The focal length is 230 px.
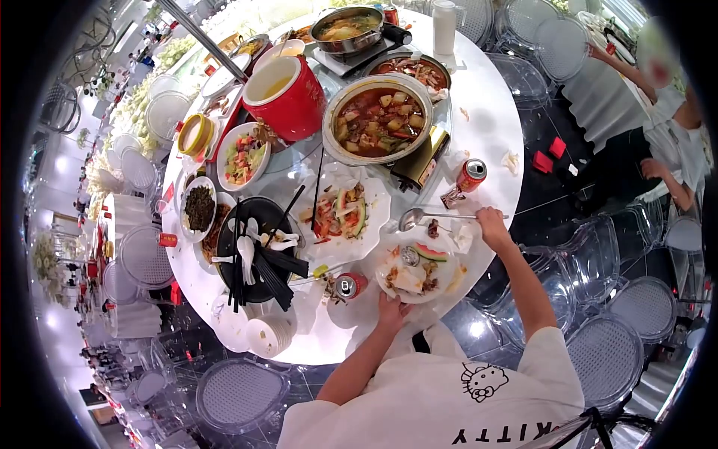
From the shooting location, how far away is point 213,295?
2.495ft

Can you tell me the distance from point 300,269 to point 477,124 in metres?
0.665

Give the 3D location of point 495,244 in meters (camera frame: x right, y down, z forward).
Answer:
(0.290, 0.041, 0.475)

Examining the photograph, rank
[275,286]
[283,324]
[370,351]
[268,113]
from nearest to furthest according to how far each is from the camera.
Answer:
[370,351] < [275,286] < [268,113] < [283,324]

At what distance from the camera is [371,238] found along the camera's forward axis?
57.7cm

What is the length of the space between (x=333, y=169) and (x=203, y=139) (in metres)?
0.530

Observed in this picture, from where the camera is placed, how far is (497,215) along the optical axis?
0.497 m

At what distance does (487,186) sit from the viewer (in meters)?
0.597

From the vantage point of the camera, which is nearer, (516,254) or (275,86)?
(516,254)

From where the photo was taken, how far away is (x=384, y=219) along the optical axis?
573 millimetres

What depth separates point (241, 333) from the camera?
61.1 cm

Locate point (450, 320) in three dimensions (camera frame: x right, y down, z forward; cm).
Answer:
(49.1, 57.8, 127.5)

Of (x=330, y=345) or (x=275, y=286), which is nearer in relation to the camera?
(x=275, y=286)

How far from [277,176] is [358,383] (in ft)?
2.222

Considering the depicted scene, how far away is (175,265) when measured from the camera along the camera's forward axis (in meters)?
0.815

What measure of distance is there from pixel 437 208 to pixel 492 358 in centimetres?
128.8

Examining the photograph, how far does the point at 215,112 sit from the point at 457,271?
41.15 inches

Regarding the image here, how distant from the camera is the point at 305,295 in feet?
2.172

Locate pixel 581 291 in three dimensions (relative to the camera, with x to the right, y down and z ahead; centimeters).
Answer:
(108.4, 33.5, 76.5)

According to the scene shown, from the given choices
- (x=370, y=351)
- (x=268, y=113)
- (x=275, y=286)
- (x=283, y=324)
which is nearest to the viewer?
(x=370, y=351)

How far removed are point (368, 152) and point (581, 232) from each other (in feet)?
3.649

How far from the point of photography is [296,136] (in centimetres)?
67.3
